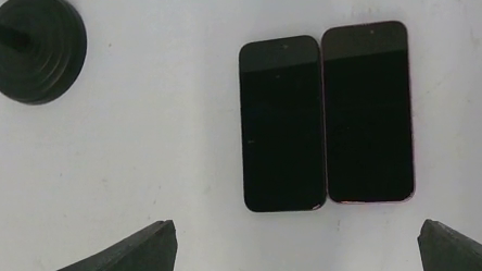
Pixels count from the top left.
### Does moving the phone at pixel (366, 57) a short way to the left in the image take it farther from the disc?
no

### Which way do you tap the phone, left or right in this view, to open the gap between it and the disc?
right

